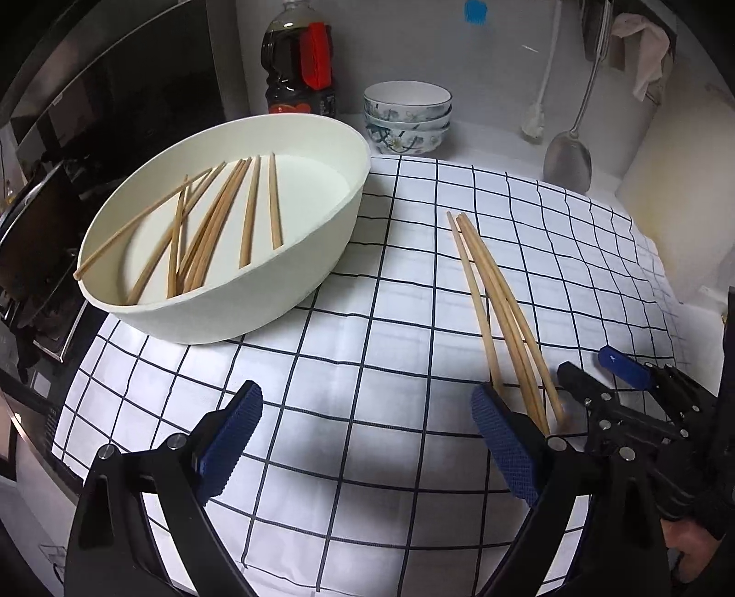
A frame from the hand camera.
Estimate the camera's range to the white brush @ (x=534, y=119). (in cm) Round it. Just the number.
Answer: 32
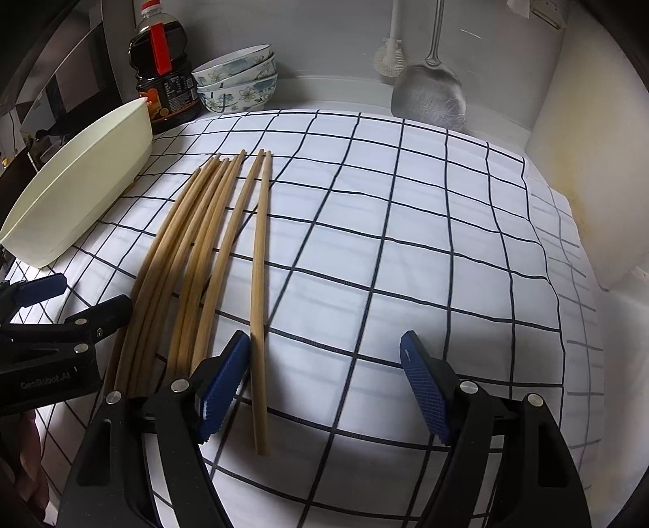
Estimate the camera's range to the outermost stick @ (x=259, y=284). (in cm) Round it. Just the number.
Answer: 14
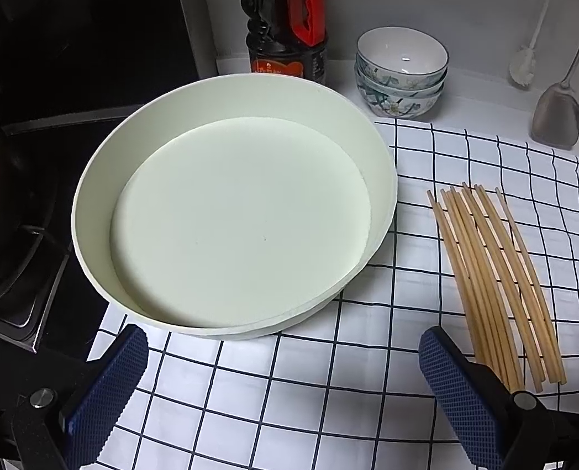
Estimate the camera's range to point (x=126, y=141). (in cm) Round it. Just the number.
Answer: 33
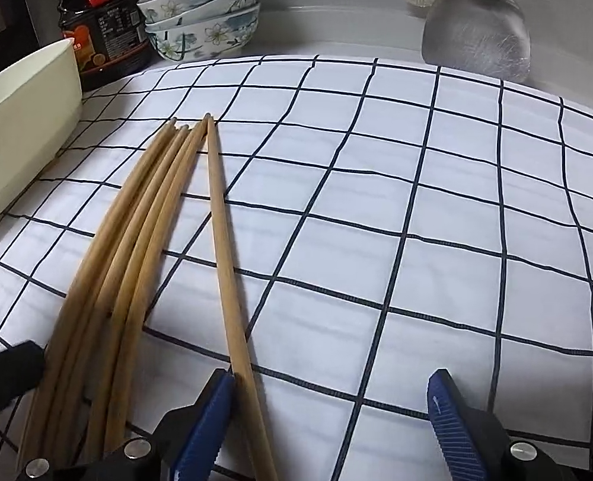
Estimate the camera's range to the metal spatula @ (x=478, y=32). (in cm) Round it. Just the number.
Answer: 23
